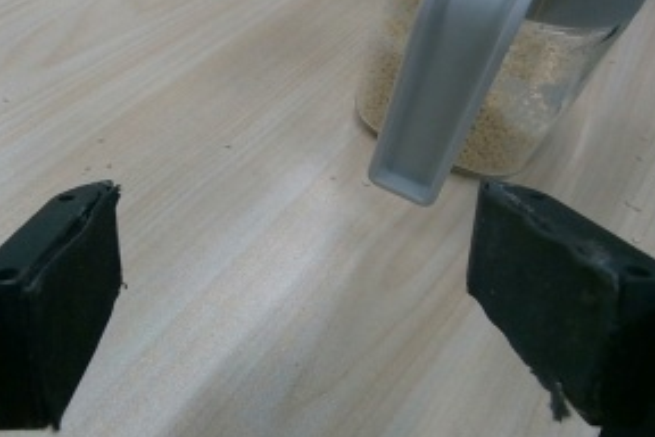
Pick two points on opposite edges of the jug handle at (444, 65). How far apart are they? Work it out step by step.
True size ≈ 2.1 cm
Opposite edges: (407, 47), (487, 86)
Size in the image = √((487 - 407)² + (86 - 47)²) = 89 px
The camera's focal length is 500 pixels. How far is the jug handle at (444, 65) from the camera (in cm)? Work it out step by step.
Depth = focal length × true size / size in the image = 500 × 2.1 / 89 = 11.8 cm
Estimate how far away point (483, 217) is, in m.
0.093
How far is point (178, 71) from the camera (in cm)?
22.4
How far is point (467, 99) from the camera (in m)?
0.126
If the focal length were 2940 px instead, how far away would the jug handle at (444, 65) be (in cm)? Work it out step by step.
Depth = focal length × true size / size in the image = 2940 × 2.1 / 89 = 69.4 cm
